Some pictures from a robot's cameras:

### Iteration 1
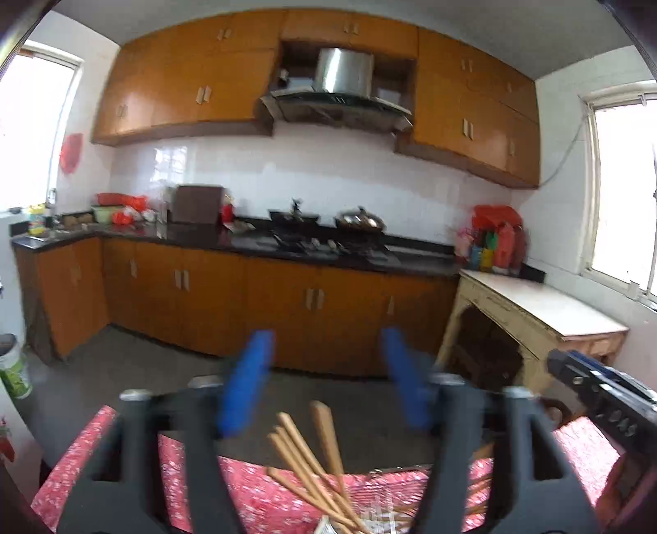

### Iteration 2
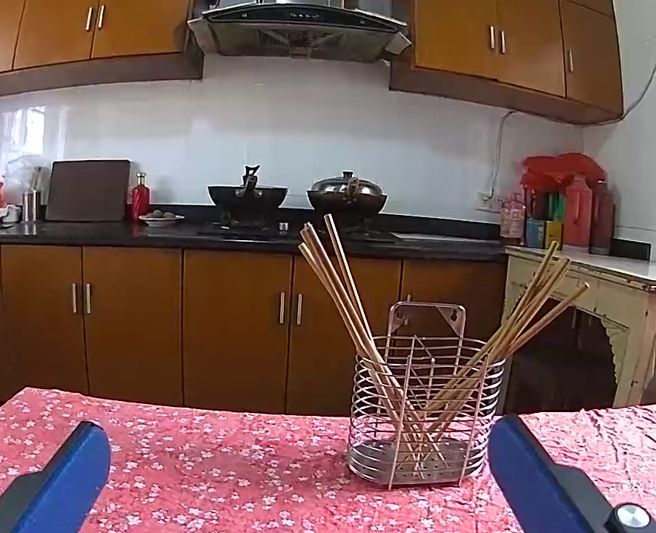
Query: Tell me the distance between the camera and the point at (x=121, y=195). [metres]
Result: I'd estimate 1.90 m.
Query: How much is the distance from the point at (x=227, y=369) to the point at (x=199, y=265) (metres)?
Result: approx 0.38 m
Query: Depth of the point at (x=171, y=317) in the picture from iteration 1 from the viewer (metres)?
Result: Approximately 1.32 m.
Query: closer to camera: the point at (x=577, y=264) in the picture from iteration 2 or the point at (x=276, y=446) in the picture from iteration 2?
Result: The point at (x=276, y=446) in the picture from iteration 2 is nearer.
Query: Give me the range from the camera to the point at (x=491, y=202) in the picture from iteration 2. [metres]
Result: Roughly 2.15 m.
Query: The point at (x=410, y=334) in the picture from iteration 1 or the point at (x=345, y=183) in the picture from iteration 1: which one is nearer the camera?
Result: The point at (x=410, y=334) in the picture from iteration 1 is in front.
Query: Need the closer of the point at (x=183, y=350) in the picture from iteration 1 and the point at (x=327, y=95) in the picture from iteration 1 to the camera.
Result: Pretty sure it's the point at (x=327, y=95) in the picture from iteration 1.
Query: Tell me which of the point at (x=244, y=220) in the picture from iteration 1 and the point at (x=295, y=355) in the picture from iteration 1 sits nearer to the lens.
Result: The point at (x=295, y=355) in the picture from iteration 1 is the nearer one.
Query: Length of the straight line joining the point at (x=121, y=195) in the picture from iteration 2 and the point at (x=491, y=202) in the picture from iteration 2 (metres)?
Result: I'd say 1.75 m.
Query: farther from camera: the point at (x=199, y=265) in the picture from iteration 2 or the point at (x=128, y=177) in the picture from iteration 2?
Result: the point at (x=128, y=177) in the picture from iteration 2
